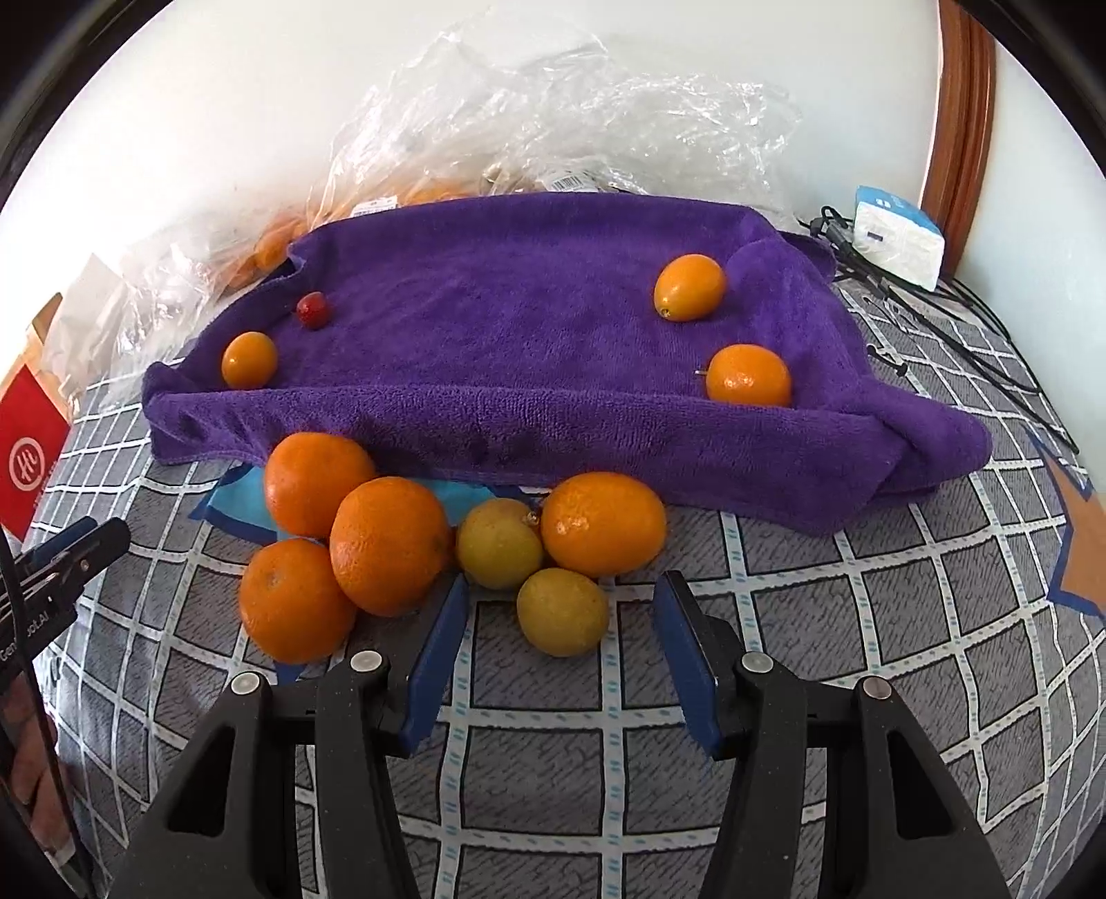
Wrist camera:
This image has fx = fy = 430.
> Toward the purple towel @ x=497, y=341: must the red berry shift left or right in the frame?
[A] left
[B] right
B
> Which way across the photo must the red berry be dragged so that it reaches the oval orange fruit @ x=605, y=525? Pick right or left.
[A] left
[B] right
B
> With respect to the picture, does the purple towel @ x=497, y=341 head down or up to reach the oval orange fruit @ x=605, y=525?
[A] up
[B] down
B
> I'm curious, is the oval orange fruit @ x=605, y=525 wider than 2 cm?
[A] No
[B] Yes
B
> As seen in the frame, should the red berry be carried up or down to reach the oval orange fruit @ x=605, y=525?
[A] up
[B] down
B
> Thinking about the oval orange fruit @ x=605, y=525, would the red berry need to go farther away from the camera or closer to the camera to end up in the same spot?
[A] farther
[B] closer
B
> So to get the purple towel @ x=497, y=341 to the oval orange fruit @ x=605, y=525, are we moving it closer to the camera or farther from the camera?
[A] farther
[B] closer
B
